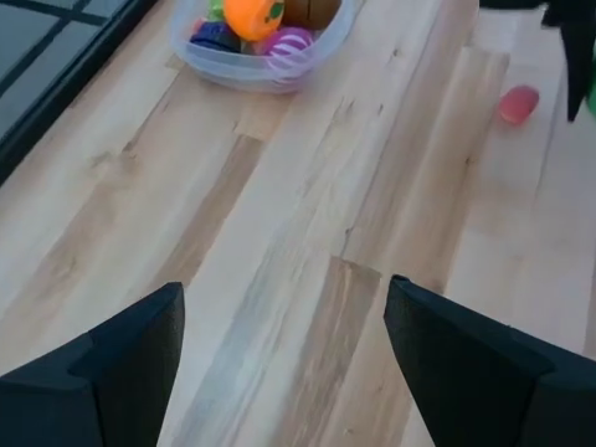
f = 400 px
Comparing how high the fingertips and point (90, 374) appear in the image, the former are higher.
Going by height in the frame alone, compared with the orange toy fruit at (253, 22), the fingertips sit lower.
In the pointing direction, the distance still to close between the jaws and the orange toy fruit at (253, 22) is 30.3 cm.
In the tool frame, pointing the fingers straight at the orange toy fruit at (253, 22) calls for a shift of 0.3 cm left and 10.6 cm up.
